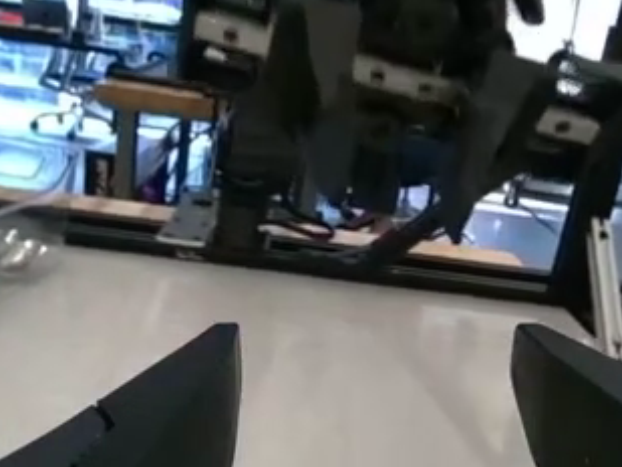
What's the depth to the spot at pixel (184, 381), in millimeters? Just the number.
82
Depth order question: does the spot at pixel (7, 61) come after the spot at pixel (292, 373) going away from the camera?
Yes
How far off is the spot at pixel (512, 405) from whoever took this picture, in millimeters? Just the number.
498
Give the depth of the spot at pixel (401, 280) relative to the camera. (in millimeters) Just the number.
695
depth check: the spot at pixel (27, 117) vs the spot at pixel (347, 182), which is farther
spot at pixel (27, 117)
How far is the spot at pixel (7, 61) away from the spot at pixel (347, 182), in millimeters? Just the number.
3850
